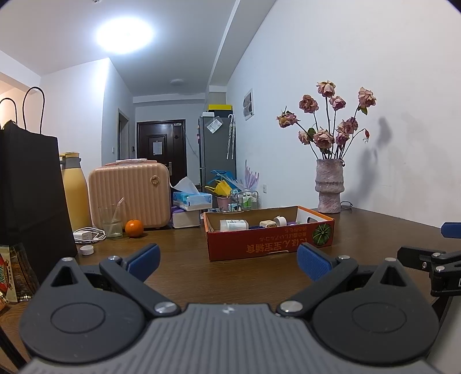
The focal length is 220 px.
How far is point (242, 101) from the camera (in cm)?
278.2
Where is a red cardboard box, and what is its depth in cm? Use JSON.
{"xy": [268, 242], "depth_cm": 47.3}
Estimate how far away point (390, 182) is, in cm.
72.1
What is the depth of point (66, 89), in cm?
221.2
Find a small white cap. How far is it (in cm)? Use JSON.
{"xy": [86, 250], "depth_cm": 46.5}
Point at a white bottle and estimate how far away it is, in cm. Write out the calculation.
Location: (233, 225)
Opposite edges: (220, 225), (248, 224)
Span in pixels = sqrt((248 - 220)^2 + (225 - 224)^2) = 28 px
Actual span: about 8.2 cm
Distance = focal length * actual span / span in pixels = 220 * 8.2 / 28 = 64.4 cm
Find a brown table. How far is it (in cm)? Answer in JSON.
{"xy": [184, 270], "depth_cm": 42.1}
